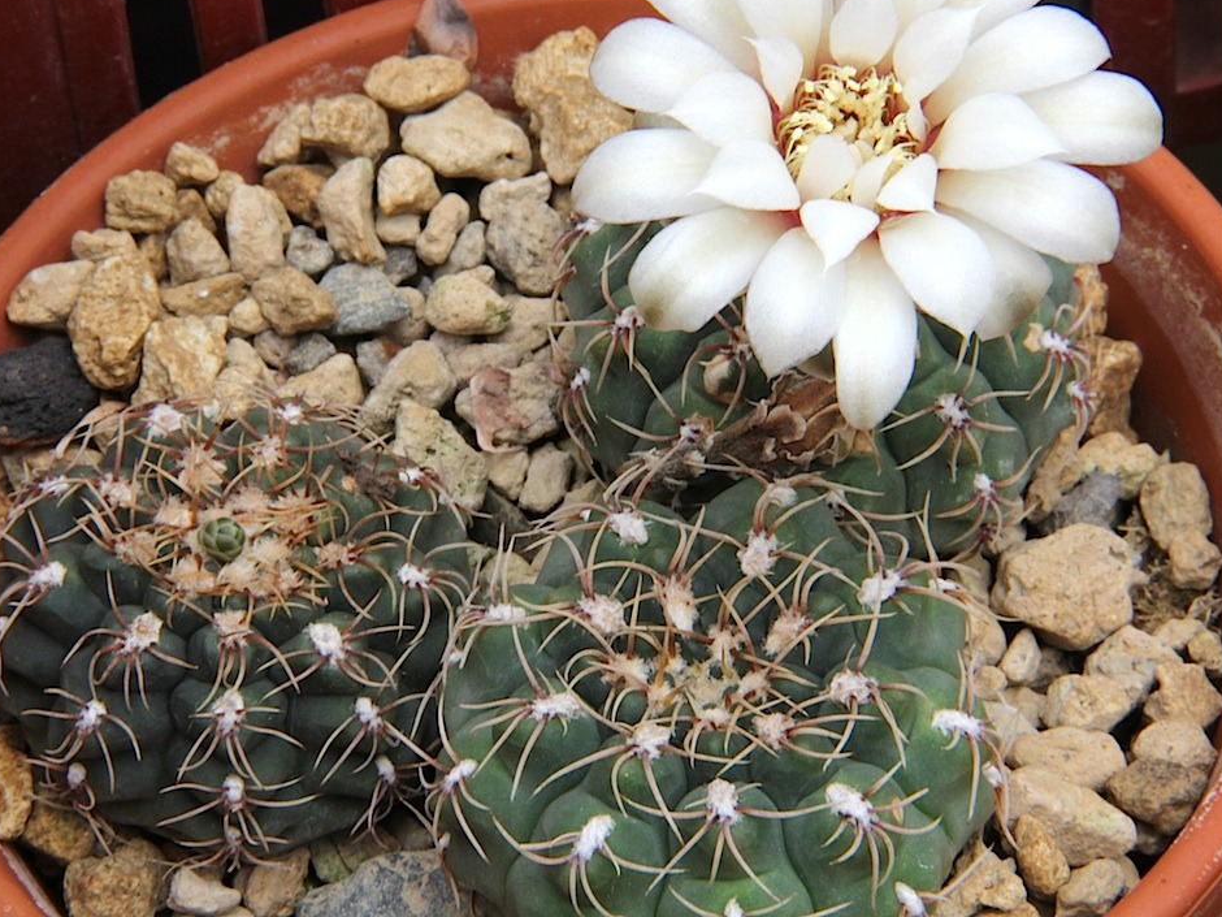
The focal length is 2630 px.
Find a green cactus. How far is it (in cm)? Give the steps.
Pixel: (797, 416)
Endpoints: (568, 370), (1054, 435)
Apparent size = √((1054 − 568)² + (435 − 370)²) = 490 px
Actual size ≈ 5.8 cm
Depth = focal length × actual size ÷ apparent size = 2630 × 5.8 ÷ 490 = 31.1 cm
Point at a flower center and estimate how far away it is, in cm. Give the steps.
Pixel: (849, 117)
Endpoints: (781, 119), (908, 117)
Apparent size = √((908 − 781)² + (119 − 117)²) = 127 px
Actual size ≈ 1.3 cm
Depth = focal length × actual size ÷ apparent size = 2630 × 1.3 ÷ 127 = 26.9 cm
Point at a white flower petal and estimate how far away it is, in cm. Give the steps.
Pixel: (872, 338)
Endpoints: (869, 427), (874, 243)
Apparent size = √((874 − 869)² + (427 − 243)²) = 184 px
Actual size ≈ 1.9 cm
Depth = focal length × actual size ÷ apparent size = 2630 × 1.9 ÷ 184 = 27.2 cm
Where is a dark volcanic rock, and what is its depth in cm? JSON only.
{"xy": [33, 393], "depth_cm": 34.7}
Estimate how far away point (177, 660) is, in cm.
29.8
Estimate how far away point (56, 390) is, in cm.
34.7
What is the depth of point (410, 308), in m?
0.359
